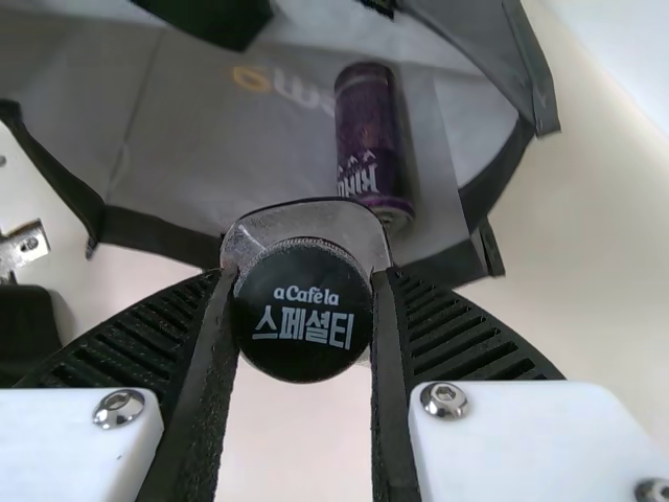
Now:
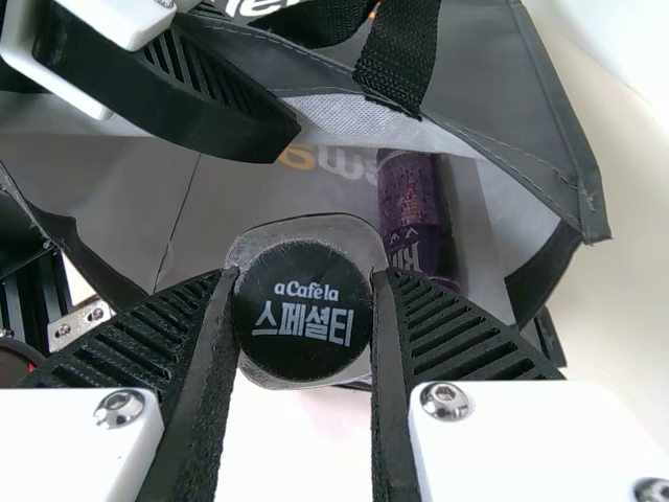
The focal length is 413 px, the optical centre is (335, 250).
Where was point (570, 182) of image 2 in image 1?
[526, 87]
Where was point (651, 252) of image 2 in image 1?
[579, 188]
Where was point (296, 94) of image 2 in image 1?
out of view
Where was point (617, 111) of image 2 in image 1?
[559, 57]
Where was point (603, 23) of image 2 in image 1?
out of view
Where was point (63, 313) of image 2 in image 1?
out of view
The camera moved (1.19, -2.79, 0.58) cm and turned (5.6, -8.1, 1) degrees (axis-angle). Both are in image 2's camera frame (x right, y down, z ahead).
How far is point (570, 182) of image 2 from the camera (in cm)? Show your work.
In image 1: (526, 87)
Lens distortion: small
Corrected for the turn = (526, 87) rotated by (-5.6, 8.1, -1) degrees = (591, 117)
Disparity in y = 117 - 182 = -65 px
Pixels from centre = 117 - 250 = -133 px
Depth = (focal length × move down - pixels from centre × move ahead) / disparity = (413 × (-2.79) - (-133) × 0.58) / (-65) = (-1152.27 - (-77.14)) / (-65) = -1075.13 / (-65) = 16.5 cm
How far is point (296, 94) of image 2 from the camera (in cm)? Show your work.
In image 1: out of view, so can't triangulate
Depth ≈ 17.2 cm
